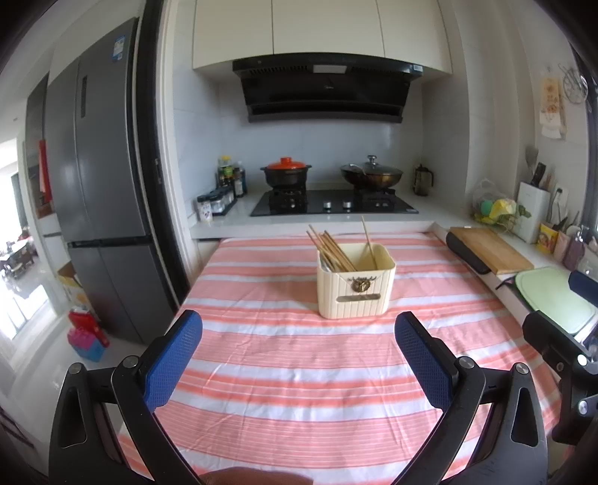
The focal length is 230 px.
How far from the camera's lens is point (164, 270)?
2.991ft

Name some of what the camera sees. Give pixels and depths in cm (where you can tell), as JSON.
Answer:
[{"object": "striped tablecloth", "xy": [299, 373], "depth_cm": 37.0}, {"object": "pan", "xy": [372, 177], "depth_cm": 96.0}, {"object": "red-lidded pot", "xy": [286, 174], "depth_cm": 102.4}, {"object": "grey fridge", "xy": [97, 209]}, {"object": "wooden cutting board", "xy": [490, 248], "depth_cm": 57.0}, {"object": "stove", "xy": [333, 203], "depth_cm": 106.8}]

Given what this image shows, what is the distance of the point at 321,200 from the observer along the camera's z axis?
1.137m

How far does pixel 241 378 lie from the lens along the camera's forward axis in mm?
360

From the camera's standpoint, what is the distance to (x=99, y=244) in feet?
2.878

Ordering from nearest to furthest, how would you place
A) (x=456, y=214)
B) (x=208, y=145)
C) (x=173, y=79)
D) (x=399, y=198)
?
1. (x=173, y=79)
2. (x=456, y=214)
3. (x=208, y=145)
4. (x=399, y=198)

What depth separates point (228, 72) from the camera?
2.991 ft

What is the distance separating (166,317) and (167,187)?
2.300 ft

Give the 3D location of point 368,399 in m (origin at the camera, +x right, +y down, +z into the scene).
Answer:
(0.118, 0.252, 0.309)

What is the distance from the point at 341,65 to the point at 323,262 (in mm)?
901

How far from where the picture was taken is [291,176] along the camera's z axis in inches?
40.75

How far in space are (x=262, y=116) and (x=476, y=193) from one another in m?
1.173

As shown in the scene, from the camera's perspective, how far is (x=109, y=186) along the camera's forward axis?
744 millimetres

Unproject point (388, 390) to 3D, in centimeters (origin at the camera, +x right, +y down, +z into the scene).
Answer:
(15.7, 24.6, 31.9)

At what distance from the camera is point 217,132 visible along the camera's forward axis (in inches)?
46.14

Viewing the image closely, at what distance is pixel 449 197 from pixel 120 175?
157.5cm

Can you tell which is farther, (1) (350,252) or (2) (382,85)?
(2) (382,85)

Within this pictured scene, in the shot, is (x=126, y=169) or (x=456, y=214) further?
(x=456, y=214)
